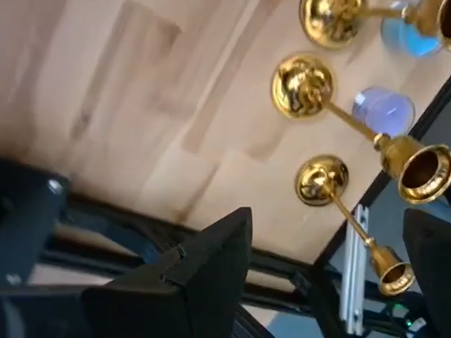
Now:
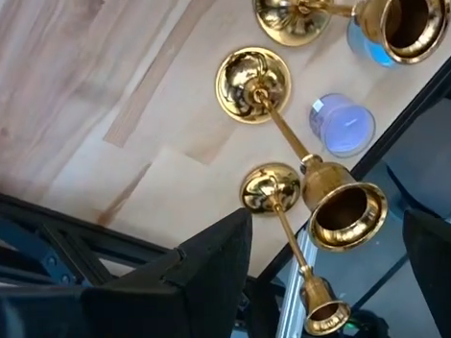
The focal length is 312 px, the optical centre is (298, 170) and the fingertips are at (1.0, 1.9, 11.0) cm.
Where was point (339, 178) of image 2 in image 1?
[412, 146]
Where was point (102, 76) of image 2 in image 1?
[179, 93]
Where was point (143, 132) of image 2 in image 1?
[212, 138]
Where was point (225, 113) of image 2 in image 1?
[280, 114]
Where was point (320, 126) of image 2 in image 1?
[364, 117]
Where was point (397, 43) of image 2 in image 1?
[450, 34]
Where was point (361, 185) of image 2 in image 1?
[433, 148]
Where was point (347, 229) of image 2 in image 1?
[425, 185]
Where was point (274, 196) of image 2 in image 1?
[327, 184]
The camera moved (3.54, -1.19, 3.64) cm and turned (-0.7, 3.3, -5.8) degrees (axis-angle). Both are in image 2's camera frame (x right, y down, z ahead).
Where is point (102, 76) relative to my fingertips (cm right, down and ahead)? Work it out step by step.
Match in image 1: (179, 93)
Lens distortion: small
Corrected for the turn = (179, 93) rotated by (0.7, -3.3, 5.8) degrees = (166, 74)
Disparity in x = 166 - 102 = 64 px
Pixels from centre = 166 - 298 = -132 px
Depth = (focal length * move right - pixels from centre * move ahead) / disparity = (312 * 3.54 - (-132) * 3.64) / 64 = (1104.48 - (-480.48)) / 64 = 1584.96 / 64 = 24.8 cm
Right of the camera ≈ -15.9 cm
Down from the camera ≈ -7.5 cm
From the fingertips = (right, down, depth) - fingertips = (-15.9, -7.5, 24.8) - (1.0, 1.9, 11.0) = (-16.9, -9.4, 13.8) cm
Would the fingertips close on that exact spot? no
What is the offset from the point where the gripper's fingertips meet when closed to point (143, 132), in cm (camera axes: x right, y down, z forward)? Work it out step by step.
Match in image 1: (212, 138)
Lens distortion: small
Corrected for the turn = (212, 138) rotated by (0.7, -3.3, 5.8) degrees = (196, 124)
Disparity in x = 196 - 143 = 53 px
Pixels from centre = 196 - 298 = -102 px
Depth = (focal length * move right - pixels from centre * move ahead) / disparity = (312 * 3.54 - (-102) * 3.64) / 53 = (1104.48 - (-371.28)) / 53 = 1475.76 / 53 = 27.8 cm
Right of the camera = (x - centre x) * depth / focal length = (143 - 298) * 27.8 / 312 = -13.8 cm
Down from the camera = (y - centre y) * depth / focal length = (132 - 170) * 27.8 / 312 = -3.4 cm
From the fingertips = (right, down, depth) - fingertips = (-13.8, -3.4, 27.8) - (1.0, 1.9, 11.0) = (-14.8, -5.3, 16.8) cm
Would the fingertips close on that exact spot? no
